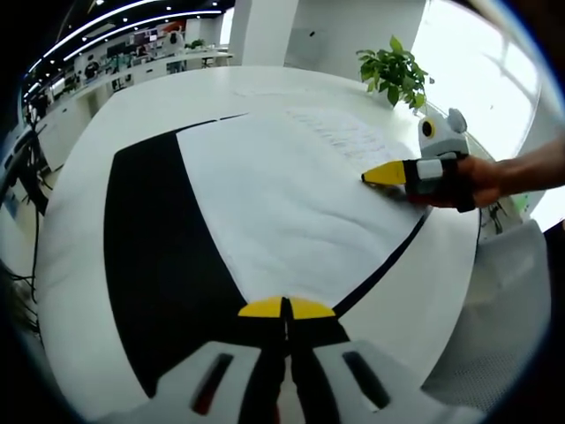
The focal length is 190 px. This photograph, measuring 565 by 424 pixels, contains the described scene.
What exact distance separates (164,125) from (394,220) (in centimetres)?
37.1

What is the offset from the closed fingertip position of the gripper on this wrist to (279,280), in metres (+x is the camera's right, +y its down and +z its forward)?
(-0.007, -0.009, 0.013)

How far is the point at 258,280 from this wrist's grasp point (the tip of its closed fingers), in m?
0.027

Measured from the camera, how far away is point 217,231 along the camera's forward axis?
0.477ft

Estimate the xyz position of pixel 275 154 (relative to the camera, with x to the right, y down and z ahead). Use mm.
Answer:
(-11, -71, 222)

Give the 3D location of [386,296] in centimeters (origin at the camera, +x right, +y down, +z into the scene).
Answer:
(9.0, 7.4, 13.5)

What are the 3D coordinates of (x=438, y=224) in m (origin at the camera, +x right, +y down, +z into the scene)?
(0.234, 0.020, 0.211)

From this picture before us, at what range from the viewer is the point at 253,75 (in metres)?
0.570

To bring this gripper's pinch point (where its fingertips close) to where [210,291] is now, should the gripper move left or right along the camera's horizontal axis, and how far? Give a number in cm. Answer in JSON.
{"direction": "left", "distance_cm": 5.6}

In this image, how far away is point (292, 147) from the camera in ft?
0.774

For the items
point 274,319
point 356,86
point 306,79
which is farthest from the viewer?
point 356,86

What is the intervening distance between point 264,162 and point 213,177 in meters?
0.061

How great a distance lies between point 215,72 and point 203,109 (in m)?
0.491

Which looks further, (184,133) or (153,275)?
(184,133)

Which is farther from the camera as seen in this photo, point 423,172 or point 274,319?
point 423,172

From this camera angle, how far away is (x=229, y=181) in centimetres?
18.2

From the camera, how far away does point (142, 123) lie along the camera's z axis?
25.0 cm

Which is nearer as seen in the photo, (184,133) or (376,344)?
(376,344)

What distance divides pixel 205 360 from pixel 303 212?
0.469 ft

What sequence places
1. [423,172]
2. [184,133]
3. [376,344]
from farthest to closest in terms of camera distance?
[184,133]
[423,172]
[376,344]

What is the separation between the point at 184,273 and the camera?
11.9cm

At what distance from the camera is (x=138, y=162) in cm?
18.3

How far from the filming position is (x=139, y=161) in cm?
18.4

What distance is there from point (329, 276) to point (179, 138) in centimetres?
26.0

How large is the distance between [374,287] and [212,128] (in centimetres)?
28.9

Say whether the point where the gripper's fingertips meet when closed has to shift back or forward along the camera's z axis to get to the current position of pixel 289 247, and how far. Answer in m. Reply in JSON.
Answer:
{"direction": "forward", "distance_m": 0.031}

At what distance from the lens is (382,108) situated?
2.057 ft
